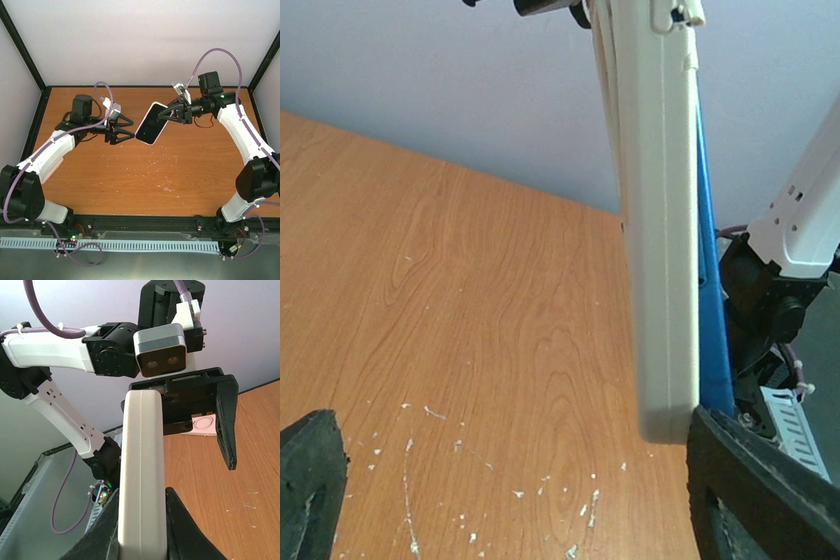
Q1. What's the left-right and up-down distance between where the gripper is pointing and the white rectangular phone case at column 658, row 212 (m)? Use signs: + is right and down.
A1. +0.026, -0.044

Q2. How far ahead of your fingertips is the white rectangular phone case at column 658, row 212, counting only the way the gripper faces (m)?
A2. 0.010

